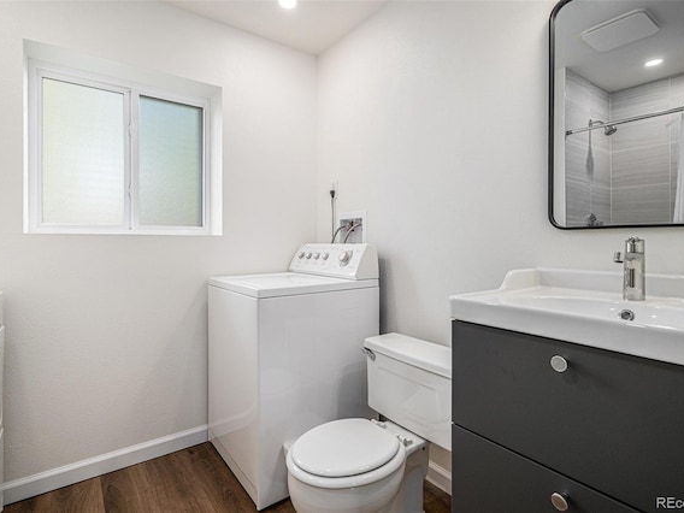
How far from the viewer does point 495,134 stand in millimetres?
1542

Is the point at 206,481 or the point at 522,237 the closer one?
the point at 522,237

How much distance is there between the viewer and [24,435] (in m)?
1.73

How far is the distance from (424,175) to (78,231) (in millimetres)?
1767

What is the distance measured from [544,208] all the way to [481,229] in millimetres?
265

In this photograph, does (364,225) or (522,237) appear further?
(364,225)

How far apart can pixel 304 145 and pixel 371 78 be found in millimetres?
638

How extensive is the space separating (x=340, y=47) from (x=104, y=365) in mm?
2230

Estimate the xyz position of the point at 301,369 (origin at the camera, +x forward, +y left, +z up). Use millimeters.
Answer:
(1715, 179, -504)

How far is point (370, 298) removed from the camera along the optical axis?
1.95 meters

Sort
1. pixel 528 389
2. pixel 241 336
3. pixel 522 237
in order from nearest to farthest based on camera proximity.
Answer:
pixel 528 389, pixel 522 237, pixel 241 336

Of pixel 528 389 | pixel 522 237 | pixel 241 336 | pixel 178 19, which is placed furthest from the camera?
pixel 178 19

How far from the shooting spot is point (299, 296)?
1.71 meters

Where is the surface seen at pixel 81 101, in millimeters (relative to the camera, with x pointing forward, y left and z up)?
(2012, 1353, 805)

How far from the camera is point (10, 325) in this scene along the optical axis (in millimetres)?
1677

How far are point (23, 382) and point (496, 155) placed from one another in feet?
7.41

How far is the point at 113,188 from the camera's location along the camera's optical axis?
6.85 feet

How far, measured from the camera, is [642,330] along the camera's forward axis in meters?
0.75

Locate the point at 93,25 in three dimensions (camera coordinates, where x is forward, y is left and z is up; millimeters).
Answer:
(1856, 1190, 1106)

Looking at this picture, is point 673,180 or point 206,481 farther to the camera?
point 206,481

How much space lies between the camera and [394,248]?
78.8 inches

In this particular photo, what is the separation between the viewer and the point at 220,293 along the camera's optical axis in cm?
199

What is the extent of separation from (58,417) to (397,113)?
2195 mm
